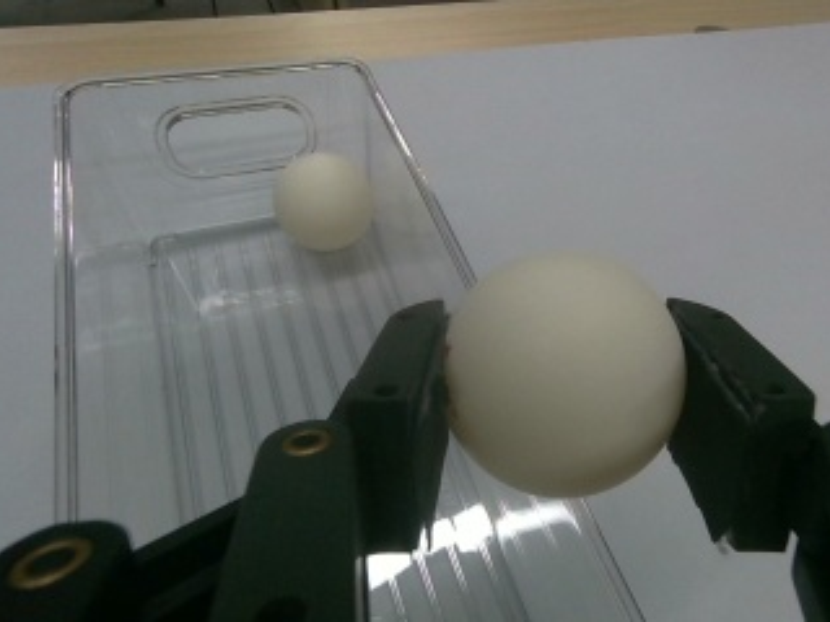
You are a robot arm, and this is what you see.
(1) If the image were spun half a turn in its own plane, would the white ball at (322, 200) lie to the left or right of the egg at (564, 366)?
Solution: right
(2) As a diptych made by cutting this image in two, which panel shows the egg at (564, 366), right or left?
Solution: right
